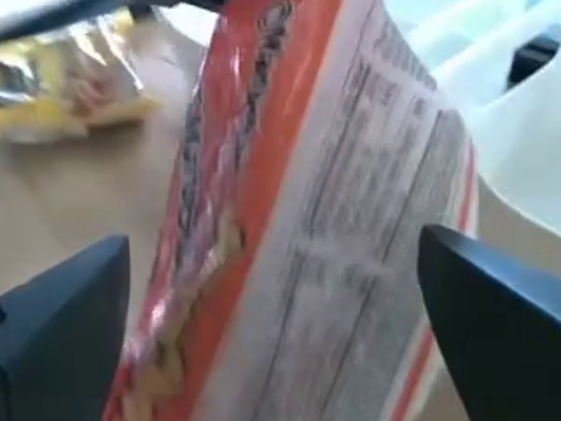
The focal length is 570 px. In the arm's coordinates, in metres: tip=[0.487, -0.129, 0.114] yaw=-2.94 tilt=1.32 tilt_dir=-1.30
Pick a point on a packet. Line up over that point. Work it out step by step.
Packet: at (318, 187)
Spot straight below the gripper: (278, 248)
Error right in the picture ≈ 0.010 m
Error up in the picture ≈ 0.003 m
Picture right, in the arm's axes = (cos(yaw), sin(yaw)) = (cos(-2.94), sin(-2.94)) = (-0.980, -0.200)
Picture up, in the arm's axes = (-sin(yaw), cos(yaw)) = (0.200, -0.980)
Move = error right × picture right + error up × picture up = 0.010 × (-0.980, -0.200) + 0.003 × (0.200, -0.980) = (-0.009, -0.005) m
Target = tip + move = (0.487, -0.129) + (-0.009, -0.005) = (0.478, -0.134) m
Length of the move = √((-0.009)² + (-0.005)²) = 0.010 m
Already lined up (within 0.02 m)? 0.010 < 0.02, so yes
